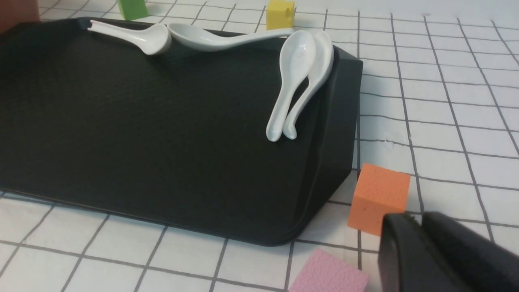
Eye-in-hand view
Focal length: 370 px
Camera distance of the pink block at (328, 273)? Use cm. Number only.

21.8

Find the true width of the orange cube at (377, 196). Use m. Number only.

0.036

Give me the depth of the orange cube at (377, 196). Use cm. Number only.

26.2

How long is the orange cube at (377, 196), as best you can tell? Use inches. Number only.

2.0

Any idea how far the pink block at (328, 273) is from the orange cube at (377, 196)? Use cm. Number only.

7.3

